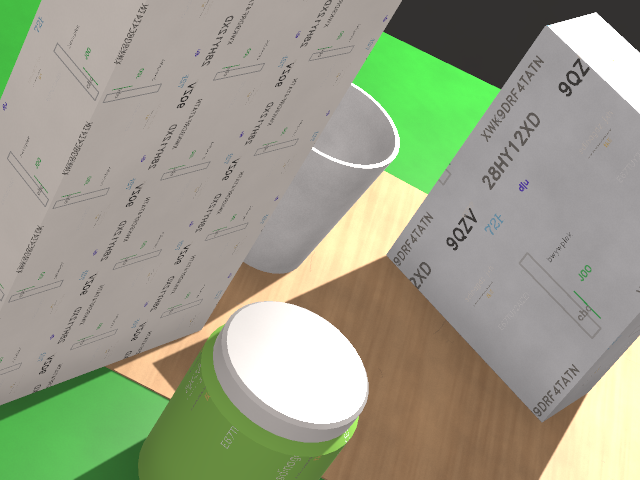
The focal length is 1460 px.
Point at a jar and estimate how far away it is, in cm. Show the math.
Position in the image: (260, 401)
Endpoints: (188, 372), (332, 460)
Apparent size = sqrt((332 - 188)**2 + (460 - 372)**2) = 169 px
True size ~ 8.6 cm
Depth = focal length * true size / apparent size = 1460 * 8.6 / 169 = 74.3 cm
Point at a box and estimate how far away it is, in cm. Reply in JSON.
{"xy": [542, 219], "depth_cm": 92.6}
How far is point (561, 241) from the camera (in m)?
0.921
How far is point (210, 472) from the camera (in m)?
0.733
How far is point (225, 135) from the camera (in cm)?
71.1
